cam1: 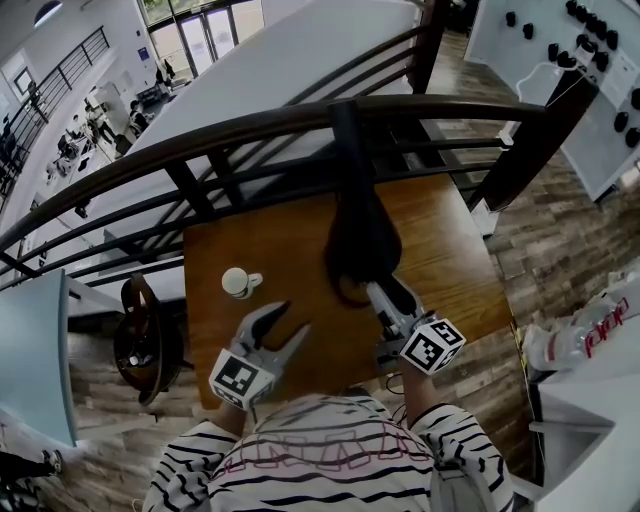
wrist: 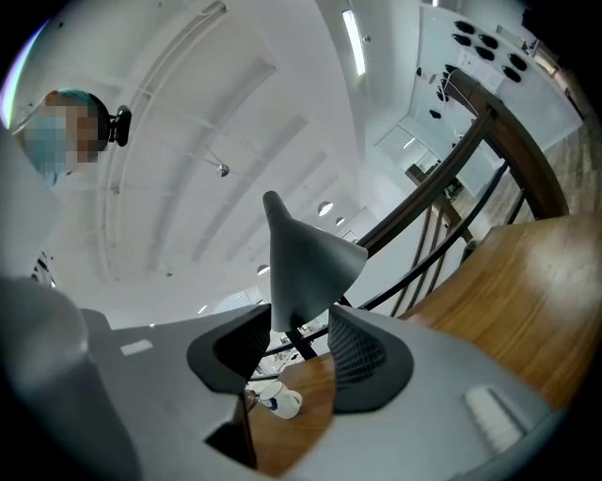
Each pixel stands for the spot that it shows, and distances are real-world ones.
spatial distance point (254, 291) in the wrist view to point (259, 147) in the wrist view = 6.49 m.
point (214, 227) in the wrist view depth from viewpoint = 3.98 m.
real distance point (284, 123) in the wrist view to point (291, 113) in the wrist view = 0.28 m.
